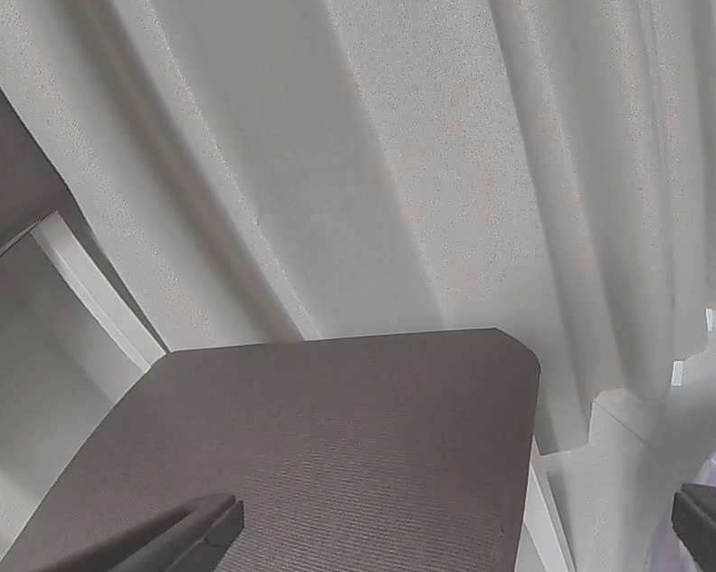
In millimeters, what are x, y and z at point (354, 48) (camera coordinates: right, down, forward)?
(-9, -215, 402)

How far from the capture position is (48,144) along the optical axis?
14.49 inches

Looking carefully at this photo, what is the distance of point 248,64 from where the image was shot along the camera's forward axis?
0.340 meters

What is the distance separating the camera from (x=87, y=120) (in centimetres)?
36.0

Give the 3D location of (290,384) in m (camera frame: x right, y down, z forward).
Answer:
(-0.051, 0.072, 0.349)

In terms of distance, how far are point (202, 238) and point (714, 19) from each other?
64.7cm

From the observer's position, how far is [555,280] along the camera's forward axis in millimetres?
476

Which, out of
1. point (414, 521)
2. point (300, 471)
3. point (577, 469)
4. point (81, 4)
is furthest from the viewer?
point (577, 469)

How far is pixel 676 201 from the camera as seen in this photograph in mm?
506

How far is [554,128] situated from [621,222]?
0.446 ft

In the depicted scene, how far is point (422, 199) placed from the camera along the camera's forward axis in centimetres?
47.0

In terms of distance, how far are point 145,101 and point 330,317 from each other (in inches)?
9.80

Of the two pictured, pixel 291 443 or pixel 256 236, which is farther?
pixel 256 236

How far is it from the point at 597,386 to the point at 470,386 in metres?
0.500

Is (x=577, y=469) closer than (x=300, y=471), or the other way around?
(x=300, y=471)

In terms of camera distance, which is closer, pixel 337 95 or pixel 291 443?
pixel 291 443

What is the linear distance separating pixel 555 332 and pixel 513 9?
360 mm

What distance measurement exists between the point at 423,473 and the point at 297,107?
29.6 cm

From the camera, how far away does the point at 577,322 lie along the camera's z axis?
59.0cm

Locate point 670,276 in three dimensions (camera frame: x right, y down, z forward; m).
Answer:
(0.407, -0.010, 0.533)

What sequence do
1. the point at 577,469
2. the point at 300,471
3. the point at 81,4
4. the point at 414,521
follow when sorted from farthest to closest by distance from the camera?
the point at 577,469 → the point at 81,4 → the point at 300,471 → the point at 414,521

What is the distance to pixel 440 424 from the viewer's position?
259 mm

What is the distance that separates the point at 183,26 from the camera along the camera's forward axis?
0.982ft
